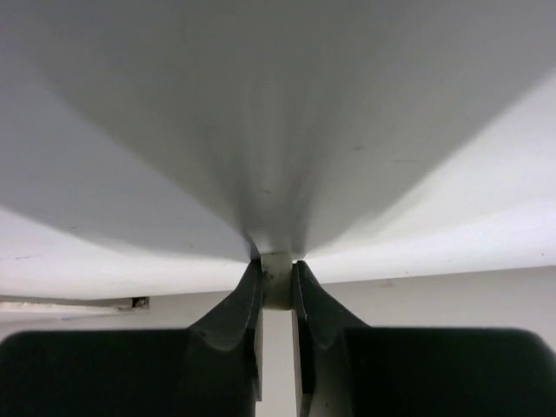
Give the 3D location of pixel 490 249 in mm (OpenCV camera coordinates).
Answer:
(108, 19, 177)

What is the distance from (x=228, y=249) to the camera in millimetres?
125

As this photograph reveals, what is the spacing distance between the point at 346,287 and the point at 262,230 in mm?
316

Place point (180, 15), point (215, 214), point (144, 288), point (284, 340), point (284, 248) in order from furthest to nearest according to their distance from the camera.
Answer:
point (284, 340), point (144, 288), point (284, 248), point (215, 214), point (180, 15)

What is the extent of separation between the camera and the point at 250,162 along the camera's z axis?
5.4 cm

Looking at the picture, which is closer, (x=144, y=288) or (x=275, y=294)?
(x=275, y=294)

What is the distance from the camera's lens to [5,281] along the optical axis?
160mm

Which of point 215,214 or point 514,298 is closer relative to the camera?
point 215,214

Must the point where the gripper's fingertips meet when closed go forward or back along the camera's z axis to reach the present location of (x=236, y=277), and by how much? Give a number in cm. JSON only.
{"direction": "forward", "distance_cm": 7.3}

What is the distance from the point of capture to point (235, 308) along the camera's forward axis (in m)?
0.089

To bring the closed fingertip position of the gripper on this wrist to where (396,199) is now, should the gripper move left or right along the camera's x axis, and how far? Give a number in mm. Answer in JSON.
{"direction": "right", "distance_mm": 29}

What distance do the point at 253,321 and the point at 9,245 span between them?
7.2 cm

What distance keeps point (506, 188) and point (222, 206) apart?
0.064 m

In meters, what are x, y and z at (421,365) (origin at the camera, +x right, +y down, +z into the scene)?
(0.013, 0.014, 0.032)

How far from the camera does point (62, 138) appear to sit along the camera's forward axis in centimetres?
4.3

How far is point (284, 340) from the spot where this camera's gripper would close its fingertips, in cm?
26.0

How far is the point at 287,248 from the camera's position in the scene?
127 millimetres

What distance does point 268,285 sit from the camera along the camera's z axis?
0.422 feet

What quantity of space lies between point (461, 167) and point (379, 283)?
14.02 inches

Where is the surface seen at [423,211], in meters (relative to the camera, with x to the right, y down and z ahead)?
(0.037, 0.000, 0.090)

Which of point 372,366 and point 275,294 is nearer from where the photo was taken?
point 372,366

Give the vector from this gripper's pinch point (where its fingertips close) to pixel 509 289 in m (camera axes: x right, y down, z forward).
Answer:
(0.270, 0.070, 0.252)

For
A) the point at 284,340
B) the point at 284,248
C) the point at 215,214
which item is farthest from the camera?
the point at 284,340

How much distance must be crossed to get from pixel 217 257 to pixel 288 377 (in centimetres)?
28.4

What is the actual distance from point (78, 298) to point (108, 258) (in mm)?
211

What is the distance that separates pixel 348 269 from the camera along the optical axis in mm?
227

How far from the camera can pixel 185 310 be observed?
15.13 inches
